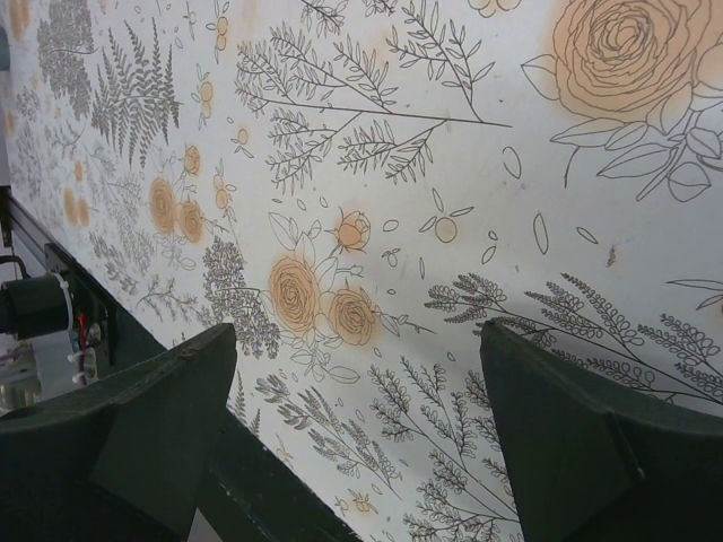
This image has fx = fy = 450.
**Question:** So how much further back is the point at (x=71, y=243) than the countertop seen at (x=373, y=169), then? Roughly is fine. Use a full sentence.
**Answer:** The depth gap between the countertop seen at (x=373, y=169) and the farther point at (x=71, y=243) is 29 cm.

**Question:** distance from camera to the point at (x=438, y=238)? Roughly is fine. Use a full sentence.
**Answer:** The camera sees the point at (x=438, y=238) at a depth of 17 cm.

**Question:** What's the as-the-crow-flies distance from the countertop seen at (x=373, y=169) to the point at (x=12, y=177)? Roughly is fine. Use a full sentence.
**Answer:** The 3D distance between the countertop seen at (x=373, y=169) and the point at (x=12, y=177) comes to 66 cm.

